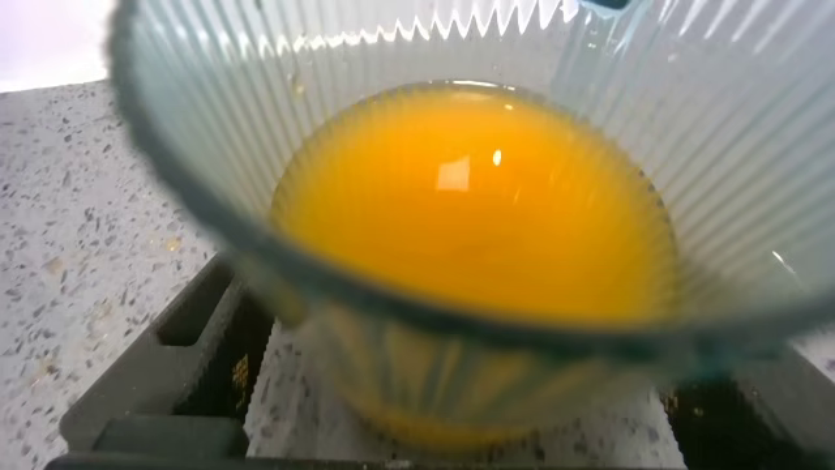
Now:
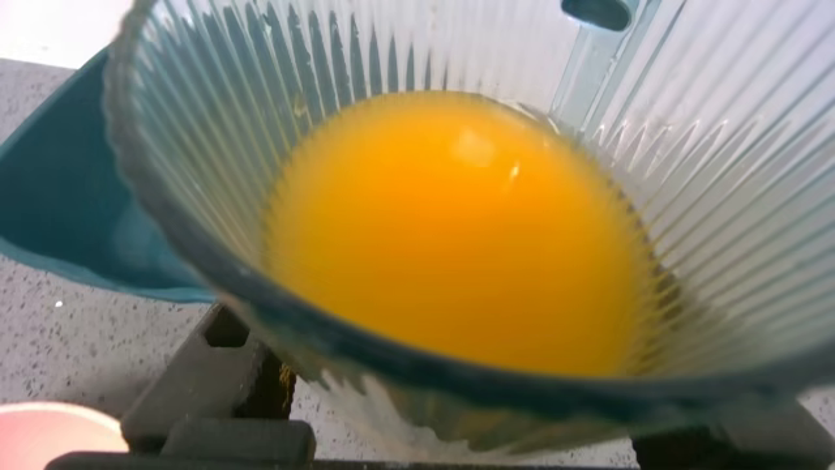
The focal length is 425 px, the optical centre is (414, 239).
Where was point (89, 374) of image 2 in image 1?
out of view
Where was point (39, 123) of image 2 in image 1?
out of view
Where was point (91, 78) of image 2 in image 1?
out of view
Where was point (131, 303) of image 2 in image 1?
out of view
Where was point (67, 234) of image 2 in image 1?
out of view
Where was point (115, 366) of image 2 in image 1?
out of view
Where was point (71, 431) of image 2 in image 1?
out of view
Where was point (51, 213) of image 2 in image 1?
out of view
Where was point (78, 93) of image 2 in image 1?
out of view
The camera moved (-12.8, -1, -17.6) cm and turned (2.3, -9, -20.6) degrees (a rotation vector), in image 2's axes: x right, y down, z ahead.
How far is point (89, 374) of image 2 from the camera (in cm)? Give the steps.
Same point in image 1: out of view, so can't triangulate
Depth by eye ≈ 24.6 cm
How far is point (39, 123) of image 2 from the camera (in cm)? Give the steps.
Same point in image 1: out of view, so can't triangulate
Depth by eye ≈ 24.6 cm
